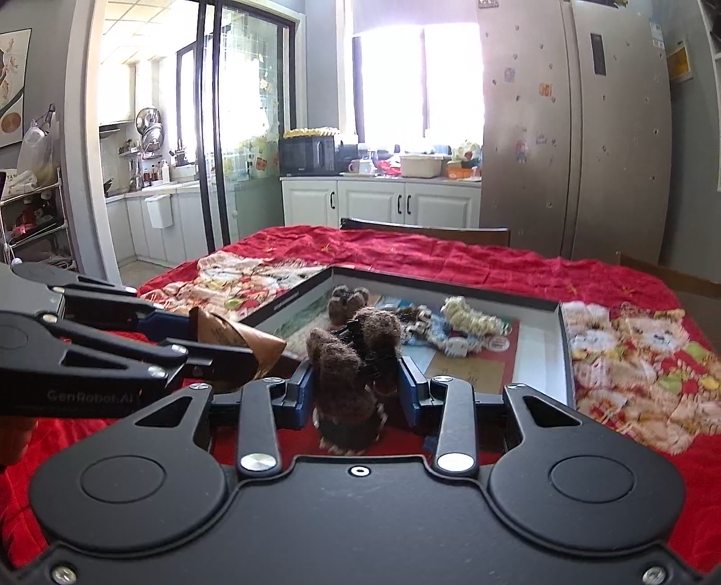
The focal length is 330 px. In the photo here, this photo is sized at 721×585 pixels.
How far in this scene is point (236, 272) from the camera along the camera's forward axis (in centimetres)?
57.1

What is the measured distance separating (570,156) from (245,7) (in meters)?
2.157

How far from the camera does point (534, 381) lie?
277mm

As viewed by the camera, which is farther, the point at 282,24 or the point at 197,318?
the point at 282,24

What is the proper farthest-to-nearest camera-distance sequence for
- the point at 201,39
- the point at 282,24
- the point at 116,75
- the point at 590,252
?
1. the point at 116,75
2. the point at 282,24
3. the point at 201,39
4. the point at 590,252

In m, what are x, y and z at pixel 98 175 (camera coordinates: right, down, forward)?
(-1.144, -0.475, 1.097)

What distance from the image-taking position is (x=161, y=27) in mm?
2051

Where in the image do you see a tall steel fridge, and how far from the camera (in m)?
(572, 135), 1.080 m

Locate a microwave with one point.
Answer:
[309,155]

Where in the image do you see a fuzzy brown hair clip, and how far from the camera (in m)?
(356, 360), 0.125 m

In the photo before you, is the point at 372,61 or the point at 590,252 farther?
the point at 372,61

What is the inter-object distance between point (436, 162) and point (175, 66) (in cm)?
329.9

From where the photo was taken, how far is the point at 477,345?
0.320m

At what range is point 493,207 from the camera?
4.445 ft

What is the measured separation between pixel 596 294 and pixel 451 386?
49.1cm

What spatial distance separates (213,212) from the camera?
6.366 ft

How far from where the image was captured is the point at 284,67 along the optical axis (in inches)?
83.94

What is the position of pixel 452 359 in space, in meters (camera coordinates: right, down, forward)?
(0.094, 0.075, 0.319)

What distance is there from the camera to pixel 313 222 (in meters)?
2.229

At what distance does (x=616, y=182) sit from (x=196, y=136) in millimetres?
2163
